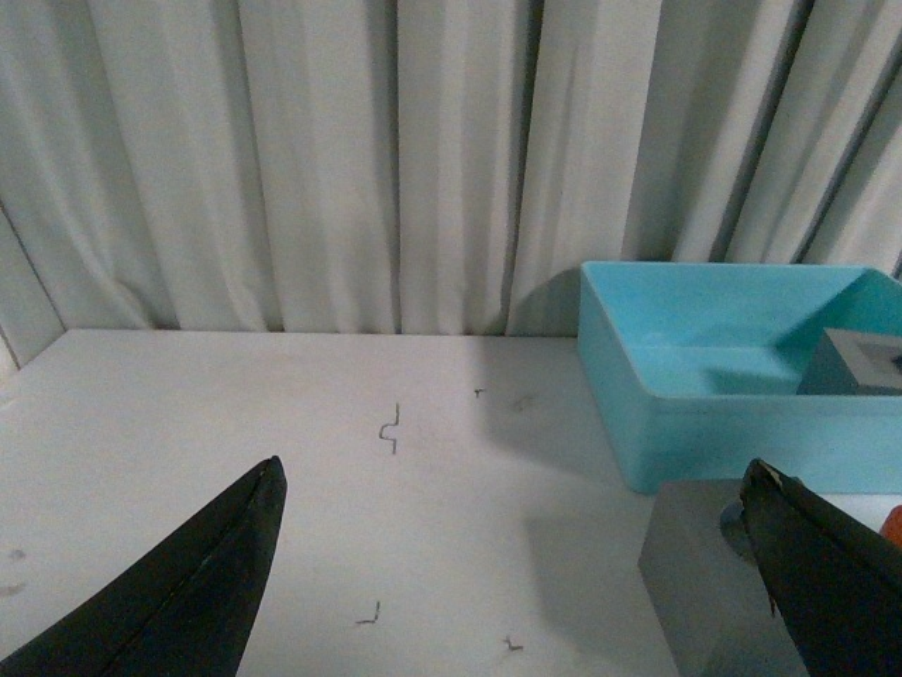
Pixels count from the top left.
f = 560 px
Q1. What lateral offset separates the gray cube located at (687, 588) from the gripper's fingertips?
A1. Right by 12.5 centimetres

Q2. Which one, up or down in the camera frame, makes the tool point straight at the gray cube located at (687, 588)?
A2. Down

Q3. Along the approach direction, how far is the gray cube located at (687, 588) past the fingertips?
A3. About 12.7 centimetres

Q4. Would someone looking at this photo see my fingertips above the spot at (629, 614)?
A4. Yes

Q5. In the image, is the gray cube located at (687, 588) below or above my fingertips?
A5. Below

